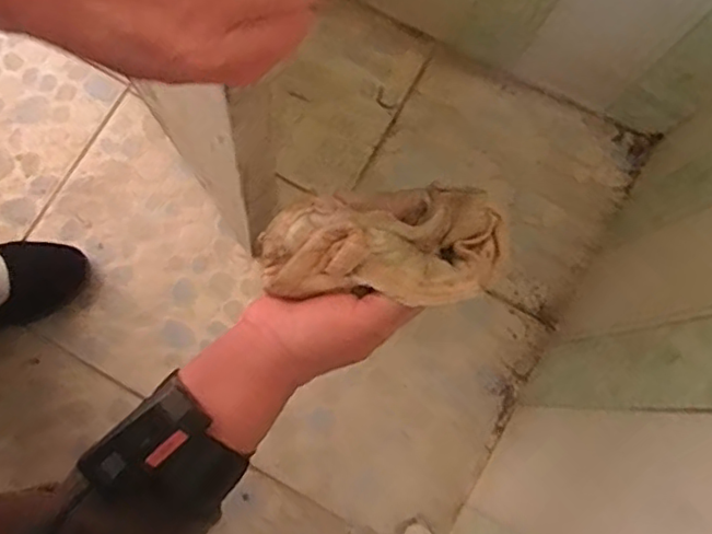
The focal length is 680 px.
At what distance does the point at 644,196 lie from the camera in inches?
29.91

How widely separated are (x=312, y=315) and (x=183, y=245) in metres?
0.419

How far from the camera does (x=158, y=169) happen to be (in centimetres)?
79.7

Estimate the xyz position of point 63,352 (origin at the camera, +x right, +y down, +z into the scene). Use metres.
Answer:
(-0.328, 0.096, 0.753)

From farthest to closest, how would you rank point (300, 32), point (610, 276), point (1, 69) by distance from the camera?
point (1, 69), point (610, 276), point (300, 32)

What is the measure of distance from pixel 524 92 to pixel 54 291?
0.595 metres

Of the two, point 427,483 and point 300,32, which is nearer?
point 300,32

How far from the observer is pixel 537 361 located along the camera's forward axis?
2.479 feet

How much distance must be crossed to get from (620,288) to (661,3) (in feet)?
0.881

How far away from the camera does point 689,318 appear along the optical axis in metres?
0.518

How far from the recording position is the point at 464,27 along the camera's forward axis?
80.7 centimetres

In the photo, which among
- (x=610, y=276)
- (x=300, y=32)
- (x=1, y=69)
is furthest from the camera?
(x=1, y=69)

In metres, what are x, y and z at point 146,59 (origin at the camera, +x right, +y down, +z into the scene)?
(-0.080, -0.079, 0.256)

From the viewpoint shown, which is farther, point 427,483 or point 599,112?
point 599,112

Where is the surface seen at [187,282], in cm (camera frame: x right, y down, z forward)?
(-19.6, 1.8, 78.4)

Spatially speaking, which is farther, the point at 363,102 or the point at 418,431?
the point at 363,102

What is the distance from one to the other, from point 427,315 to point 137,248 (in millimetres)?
340

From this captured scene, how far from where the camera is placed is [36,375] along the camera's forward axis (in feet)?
2.441

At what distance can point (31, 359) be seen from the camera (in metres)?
0.744

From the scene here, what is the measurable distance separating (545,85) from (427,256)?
0.467 m

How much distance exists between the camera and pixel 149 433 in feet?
1.172

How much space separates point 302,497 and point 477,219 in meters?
0.434

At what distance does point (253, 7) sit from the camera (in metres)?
0.252
